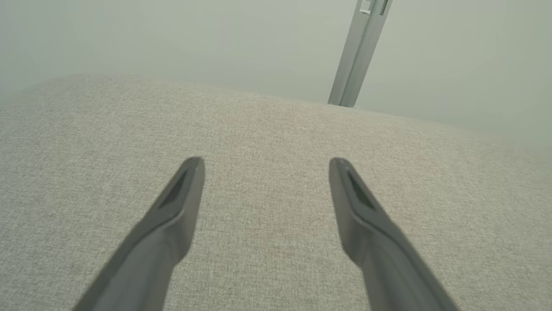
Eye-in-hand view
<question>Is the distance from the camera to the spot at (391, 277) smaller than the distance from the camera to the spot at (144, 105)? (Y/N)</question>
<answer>Y</answer>
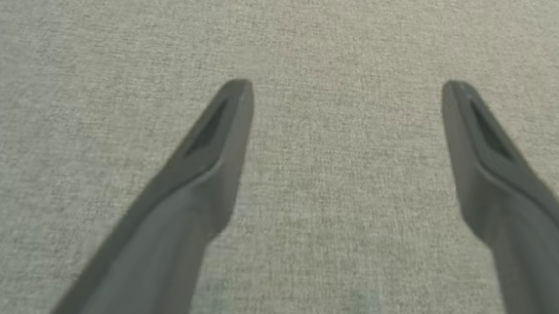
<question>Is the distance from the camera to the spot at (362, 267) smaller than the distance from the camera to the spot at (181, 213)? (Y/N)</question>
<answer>N</answer>
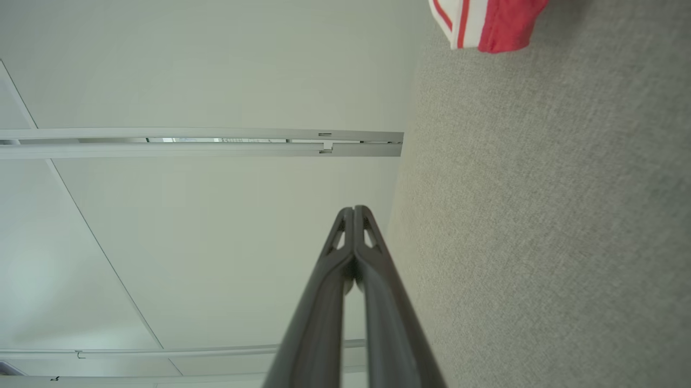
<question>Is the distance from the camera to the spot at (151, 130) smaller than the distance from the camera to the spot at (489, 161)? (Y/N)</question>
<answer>N</answer>
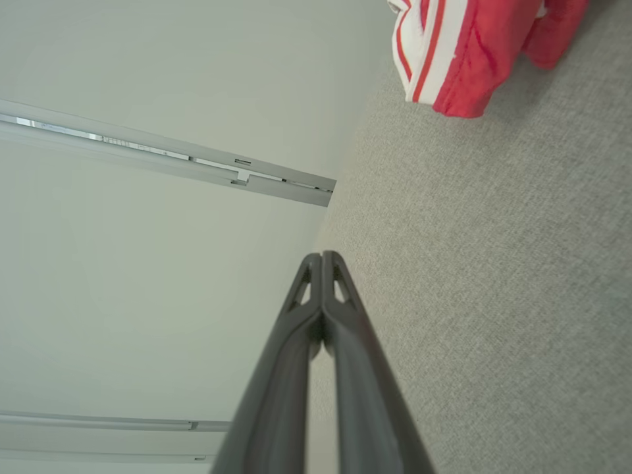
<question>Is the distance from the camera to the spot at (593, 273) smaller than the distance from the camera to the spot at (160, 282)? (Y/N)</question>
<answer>Y</answer>
